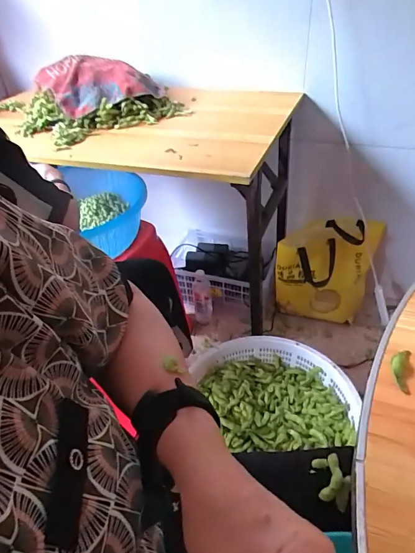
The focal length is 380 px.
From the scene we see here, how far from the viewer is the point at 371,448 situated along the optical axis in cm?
31.9

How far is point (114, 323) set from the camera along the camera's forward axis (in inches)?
12.70

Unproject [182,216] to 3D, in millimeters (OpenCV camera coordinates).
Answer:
(-101, -246, 1556)

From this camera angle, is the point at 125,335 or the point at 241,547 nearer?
the point at 241,547

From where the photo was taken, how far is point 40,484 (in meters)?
0.204

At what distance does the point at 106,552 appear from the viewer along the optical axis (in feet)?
0.705

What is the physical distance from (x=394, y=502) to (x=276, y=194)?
94.9cm

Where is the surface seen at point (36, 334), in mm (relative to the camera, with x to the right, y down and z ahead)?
(-105, 36, 234)

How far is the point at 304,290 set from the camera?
132.0 centimetres

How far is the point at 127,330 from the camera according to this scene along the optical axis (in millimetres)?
333

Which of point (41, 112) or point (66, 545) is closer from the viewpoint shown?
point (66, 545)

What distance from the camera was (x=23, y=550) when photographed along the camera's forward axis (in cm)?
17.8

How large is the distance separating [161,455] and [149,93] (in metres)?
0.967

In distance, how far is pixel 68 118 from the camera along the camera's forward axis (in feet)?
3.129

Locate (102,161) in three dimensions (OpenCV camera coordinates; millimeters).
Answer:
(-231, -254, 835)

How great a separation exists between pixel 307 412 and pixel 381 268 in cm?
67.7

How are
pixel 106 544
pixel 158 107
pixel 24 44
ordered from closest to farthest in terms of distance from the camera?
pixel 106 544
pixel 158 107
pixel 24 44

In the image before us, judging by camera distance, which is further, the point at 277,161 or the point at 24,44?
the point at 24,44

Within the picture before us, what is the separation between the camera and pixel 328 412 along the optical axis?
2.910 ft

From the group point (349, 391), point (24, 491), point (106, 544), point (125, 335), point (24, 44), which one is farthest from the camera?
point (24, 44)

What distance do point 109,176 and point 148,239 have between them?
0.693 feet

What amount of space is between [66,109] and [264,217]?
1.895ft

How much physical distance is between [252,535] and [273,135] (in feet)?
2.811
